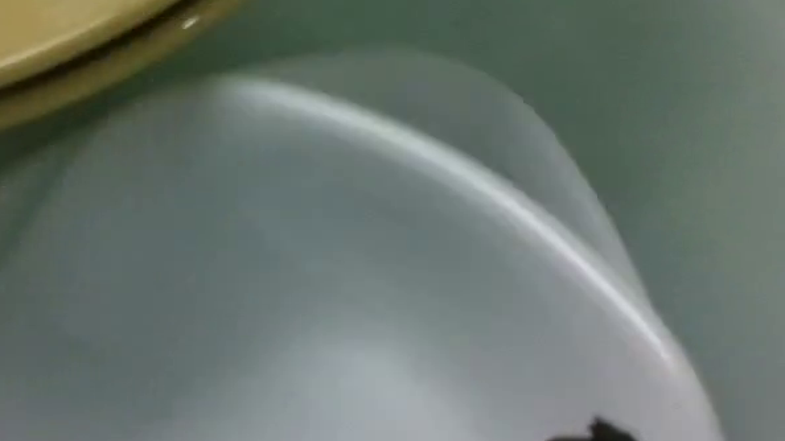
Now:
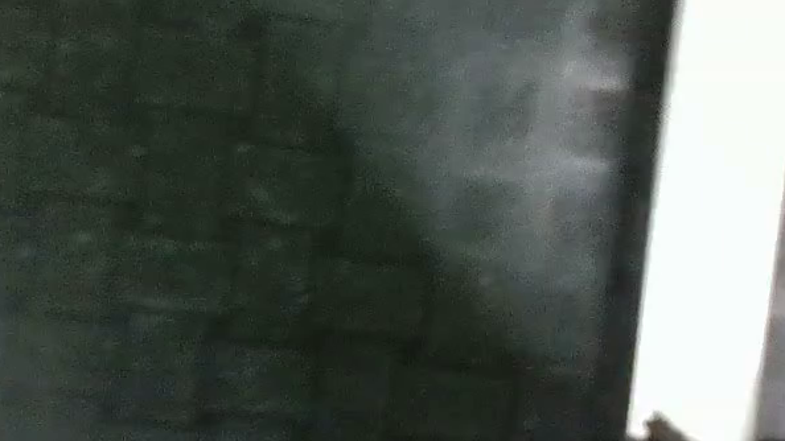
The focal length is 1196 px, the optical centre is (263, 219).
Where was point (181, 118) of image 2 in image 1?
out of view
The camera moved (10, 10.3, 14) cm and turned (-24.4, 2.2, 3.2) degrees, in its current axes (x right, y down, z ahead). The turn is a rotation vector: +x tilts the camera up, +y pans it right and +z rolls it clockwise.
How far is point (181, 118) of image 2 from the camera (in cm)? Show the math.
In image 1: out of view, so can't triangulate
Estimated depth ≈ 12.7 cm
